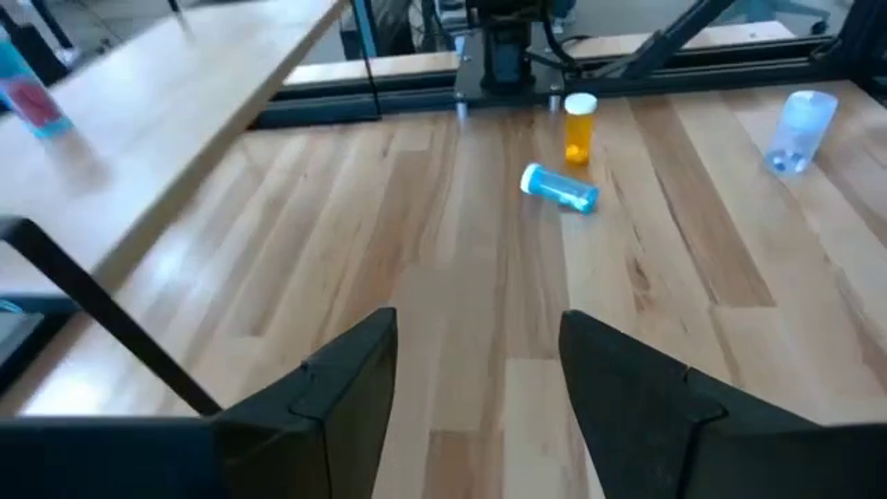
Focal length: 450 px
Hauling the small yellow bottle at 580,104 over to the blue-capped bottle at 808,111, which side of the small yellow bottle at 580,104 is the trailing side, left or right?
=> Left.
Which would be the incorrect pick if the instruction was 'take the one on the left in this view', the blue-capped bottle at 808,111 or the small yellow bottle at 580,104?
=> The blue-capped bottle.
